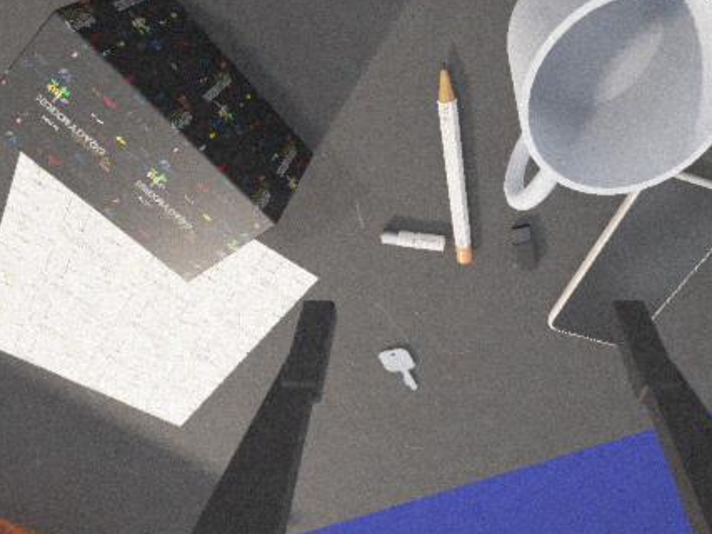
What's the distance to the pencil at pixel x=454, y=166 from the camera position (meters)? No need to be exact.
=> 0.30 meters
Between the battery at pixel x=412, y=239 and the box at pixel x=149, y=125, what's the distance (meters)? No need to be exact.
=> 0.17 meters
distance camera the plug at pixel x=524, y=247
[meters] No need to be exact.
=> 0.33 meters
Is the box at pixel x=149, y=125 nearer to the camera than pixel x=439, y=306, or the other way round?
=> The box at pixel x=149, y=125
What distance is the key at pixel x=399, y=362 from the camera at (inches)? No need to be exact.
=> 17 inches
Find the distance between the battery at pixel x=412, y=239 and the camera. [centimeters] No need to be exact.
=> 34 centimeters
